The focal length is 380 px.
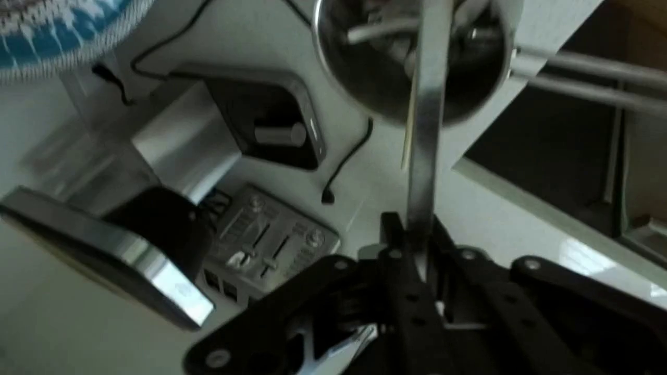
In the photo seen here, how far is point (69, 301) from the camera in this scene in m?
0.915

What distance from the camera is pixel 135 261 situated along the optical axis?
1.341ft

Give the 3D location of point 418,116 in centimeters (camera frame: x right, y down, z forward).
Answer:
(2.8, -2.5, 13.1)

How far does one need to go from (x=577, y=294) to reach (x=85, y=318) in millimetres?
1068

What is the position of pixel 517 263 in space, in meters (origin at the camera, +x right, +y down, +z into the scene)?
(0.057, 0.023, 0.119)

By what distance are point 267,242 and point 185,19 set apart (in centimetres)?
43.3

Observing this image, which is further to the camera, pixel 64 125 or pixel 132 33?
pixel 64 125

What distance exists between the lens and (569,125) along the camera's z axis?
727 millimetres

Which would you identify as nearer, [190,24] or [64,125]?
[190,24]

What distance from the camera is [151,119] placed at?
52.4 centimetres

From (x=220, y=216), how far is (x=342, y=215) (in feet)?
0.868

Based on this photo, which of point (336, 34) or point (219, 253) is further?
point (219, 253)

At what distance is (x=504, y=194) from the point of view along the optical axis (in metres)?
0.591

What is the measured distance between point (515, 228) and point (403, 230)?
0.553 meters

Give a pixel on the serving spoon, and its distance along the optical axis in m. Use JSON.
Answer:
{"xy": [429, 104], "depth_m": 0.129}

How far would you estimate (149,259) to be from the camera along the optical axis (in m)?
0.419

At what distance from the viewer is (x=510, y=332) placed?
0.274 feet

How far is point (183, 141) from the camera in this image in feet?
1.874
